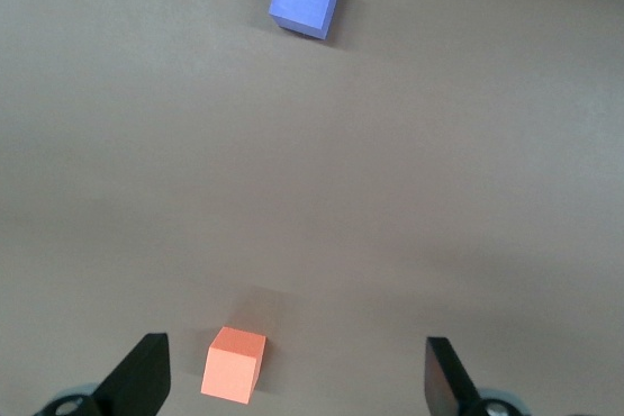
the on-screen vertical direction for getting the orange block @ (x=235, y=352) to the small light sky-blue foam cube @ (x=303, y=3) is up
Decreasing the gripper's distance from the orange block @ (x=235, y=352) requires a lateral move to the left.
